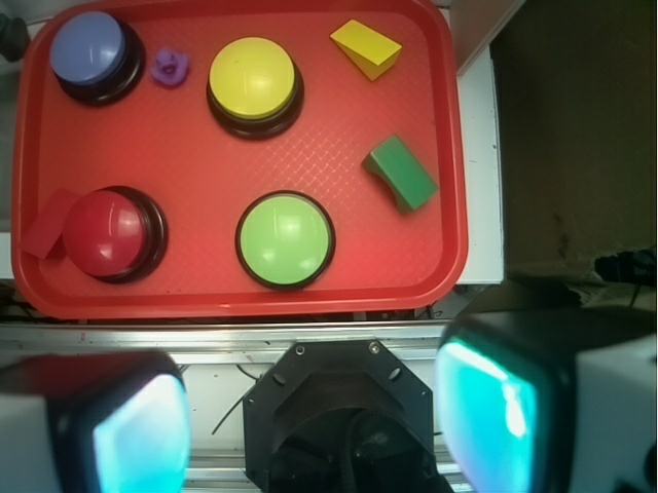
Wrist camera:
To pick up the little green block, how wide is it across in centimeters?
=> 3.6
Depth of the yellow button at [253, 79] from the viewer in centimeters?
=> 28.7
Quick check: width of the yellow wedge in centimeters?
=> 3.7
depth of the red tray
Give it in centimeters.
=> 30.7
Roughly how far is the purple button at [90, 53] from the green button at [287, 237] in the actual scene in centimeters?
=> 25.0
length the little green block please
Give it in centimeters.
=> 6.7
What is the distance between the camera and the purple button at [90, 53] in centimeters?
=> 28.9
